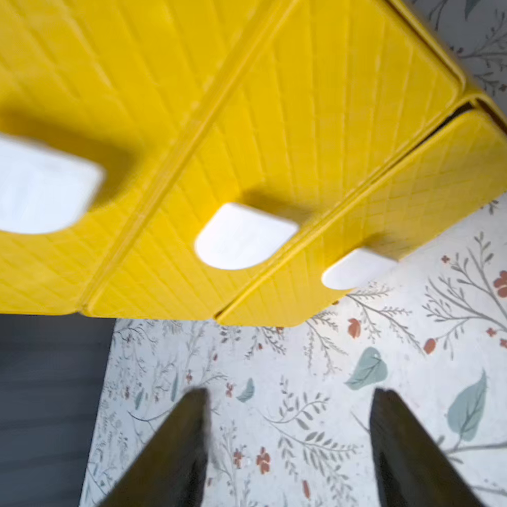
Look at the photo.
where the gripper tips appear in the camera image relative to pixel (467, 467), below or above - above
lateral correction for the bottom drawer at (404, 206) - right
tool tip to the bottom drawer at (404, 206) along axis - 8 cm
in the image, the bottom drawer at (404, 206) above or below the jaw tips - above
